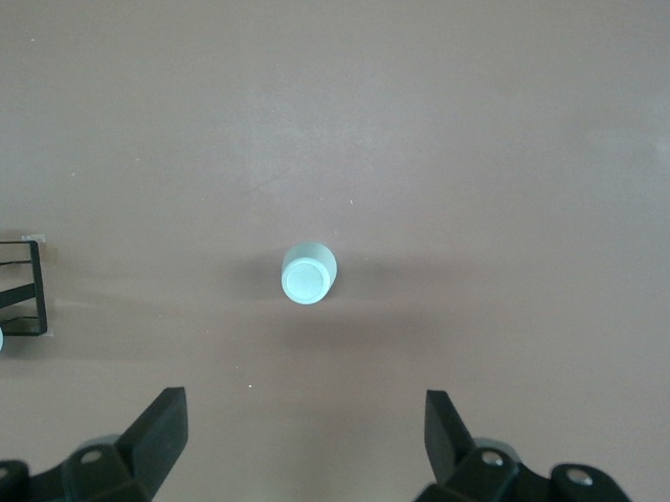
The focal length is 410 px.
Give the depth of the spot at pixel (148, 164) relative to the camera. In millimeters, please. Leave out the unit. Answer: 530
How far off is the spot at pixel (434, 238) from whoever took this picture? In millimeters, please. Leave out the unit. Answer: 549
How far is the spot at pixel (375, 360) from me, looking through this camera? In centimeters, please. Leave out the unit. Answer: 57.3
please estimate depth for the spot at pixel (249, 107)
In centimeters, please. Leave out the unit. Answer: 52.2
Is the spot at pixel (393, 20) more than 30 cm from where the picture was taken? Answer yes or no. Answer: Yes
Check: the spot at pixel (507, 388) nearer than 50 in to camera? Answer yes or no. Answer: Yes
